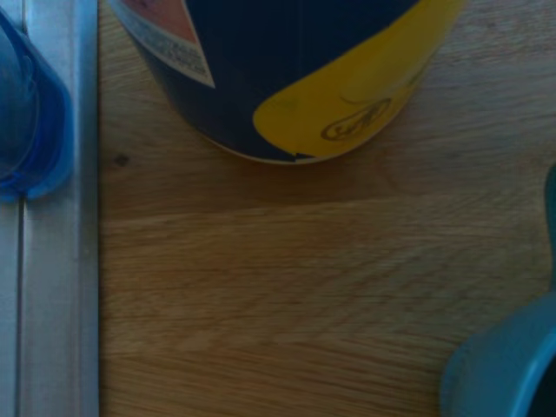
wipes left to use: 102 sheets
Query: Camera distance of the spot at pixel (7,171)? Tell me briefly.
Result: The camera is 8.1 inches from the spot at pixel (7,171).
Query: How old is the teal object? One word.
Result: Unknown
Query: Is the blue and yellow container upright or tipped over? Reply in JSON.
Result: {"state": "upright"}
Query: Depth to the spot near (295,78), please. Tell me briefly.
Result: 5.8 inches.
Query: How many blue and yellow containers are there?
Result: There is one blue and yellow container.
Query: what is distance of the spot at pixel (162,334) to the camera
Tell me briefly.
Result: Around 9.0 inches.
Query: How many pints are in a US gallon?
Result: Eight pints
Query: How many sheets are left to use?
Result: There are 102 sheets left to use.
